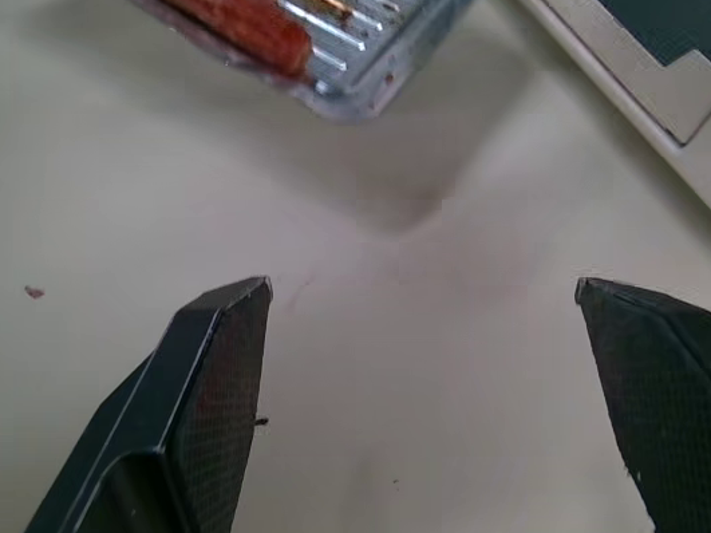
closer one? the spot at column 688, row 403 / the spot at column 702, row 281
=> The spot at column 688, row 403 and the spot at column 702, row 281 differ in depth, and the closer of them is the spot at column 688, row 403.
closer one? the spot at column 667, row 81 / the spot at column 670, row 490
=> The spot at column 667, row 81 and the spot at column 670, row 490 differ in depth, and the closer of them is the spot at column 670, row 490.
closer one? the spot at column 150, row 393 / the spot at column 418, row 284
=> The spot at column 150, row 393 and the spot at column 418, row 284 differ in depth, and the closer of them is the spot at column 150, row 393.
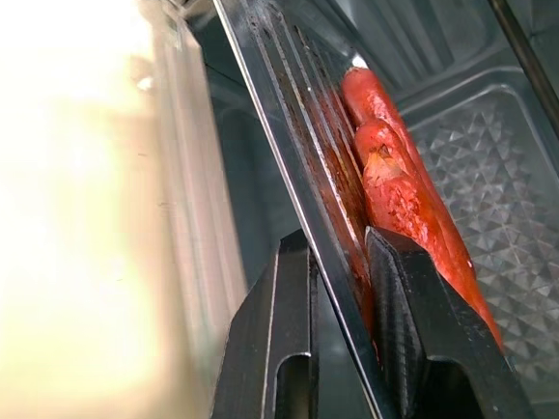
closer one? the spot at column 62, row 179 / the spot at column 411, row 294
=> The spot at column 62, row 179 and the spot at column 411, row 294 differ in depth, and the closer of them is the spot at column 411, row 294.
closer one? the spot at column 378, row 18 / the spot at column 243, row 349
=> The spot at column 378, row 18 and the spot at column 243, row 349 differ in depth, and the closer of them is the spot at column 243, row 349.
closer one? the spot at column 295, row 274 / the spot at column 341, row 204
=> The spot at column 295, row 274 and the spot at column 341, row 204 differ in depth, and the closer of them is the spot at column 295, row 274.
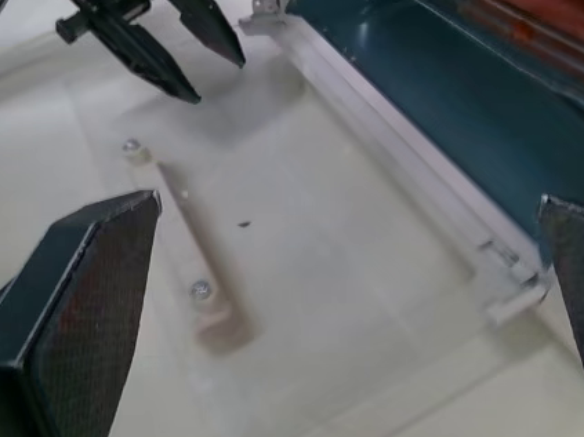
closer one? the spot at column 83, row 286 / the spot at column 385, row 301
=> The spot at column 83, row 286 and the spot at column 385, row 301 differ in depth, and the closer of them is the spot at column 83, row 286.
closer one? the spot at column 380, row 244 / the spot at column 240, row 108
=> The spot at column 380, row 244 and the spot at column 240, row 108 differ in depth, and the closer of them is the spot at column 380, row 244.
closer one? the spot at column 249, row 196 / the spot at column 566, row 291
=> The spot at column 249, row 196 and the spot at column 566, row 291 differ in depth, and the closer of them is the spot at column 566, row 291.
